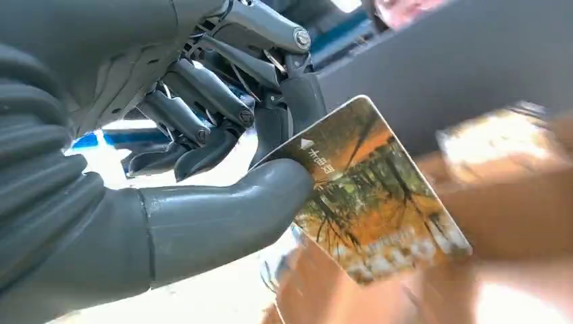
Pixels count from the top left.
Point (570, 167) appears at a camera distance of 11 cm.
